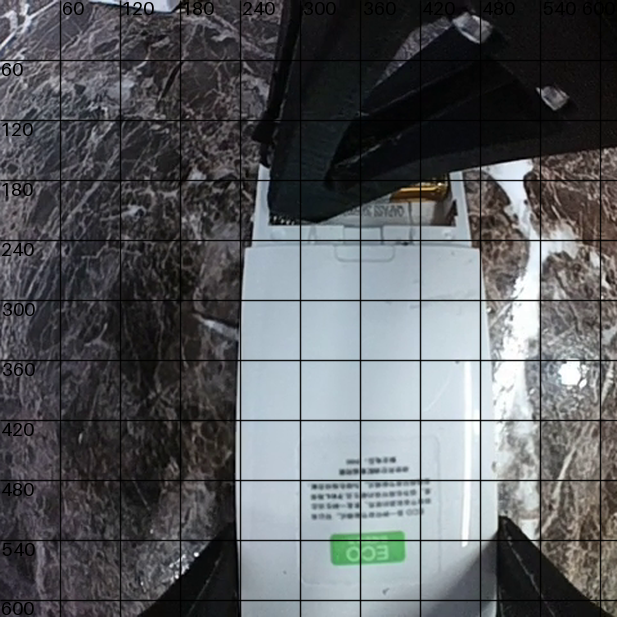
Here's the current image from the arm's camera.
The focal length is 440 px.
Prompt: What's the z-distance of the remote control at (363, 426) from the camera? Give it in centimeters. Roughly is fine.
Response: 9 centimeters

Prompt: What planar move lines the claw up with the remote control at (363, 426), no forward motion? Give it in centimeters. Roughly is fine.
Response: left by 0 centimeters, up by 3 centimeters

